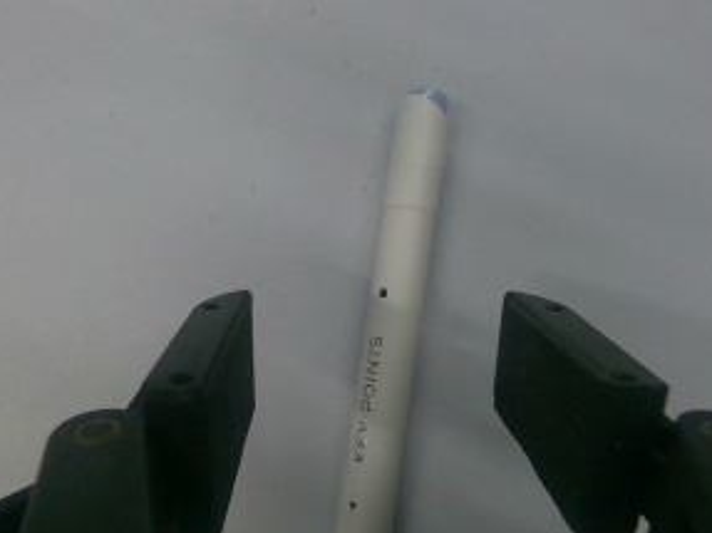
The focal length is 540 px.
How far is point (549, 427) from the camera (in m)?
0.081
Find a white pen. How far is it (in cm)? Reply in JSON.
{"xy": [365, 502], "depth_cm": 11.7}
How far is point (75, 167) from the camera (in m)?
0.135
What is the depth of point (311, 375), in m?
0.129
